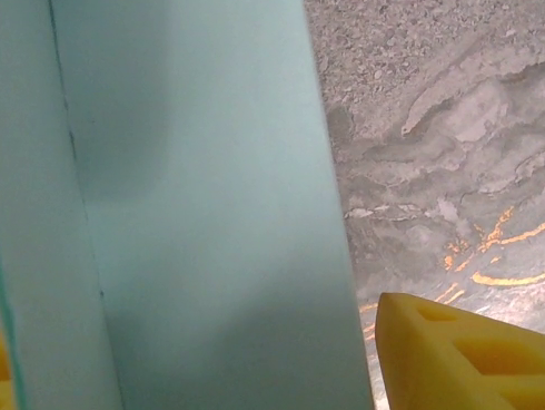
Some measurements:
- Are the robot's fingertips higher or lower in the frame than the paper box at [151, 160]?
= lower
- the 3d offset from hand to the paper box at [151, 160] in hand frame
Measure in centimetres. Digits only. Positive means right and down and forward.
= (-1.6, -4.1, -0.7)
